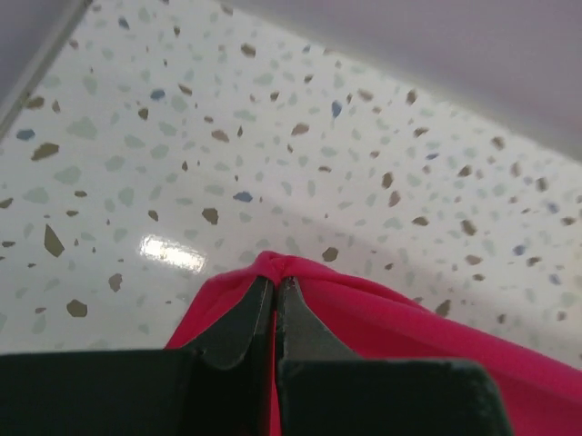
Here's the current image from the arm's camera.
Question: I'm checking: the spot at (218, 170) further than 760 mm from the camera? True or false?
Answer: False.

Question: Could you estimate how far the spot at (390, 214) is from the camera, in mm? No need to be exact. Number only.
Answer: 398

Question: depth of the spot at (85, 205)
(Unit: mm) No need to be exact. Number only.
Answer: 339

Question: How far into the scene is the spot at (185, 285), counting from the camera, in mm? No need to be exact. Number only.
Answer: 341

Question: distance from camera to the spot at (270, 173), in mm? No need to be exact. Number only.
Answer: 382

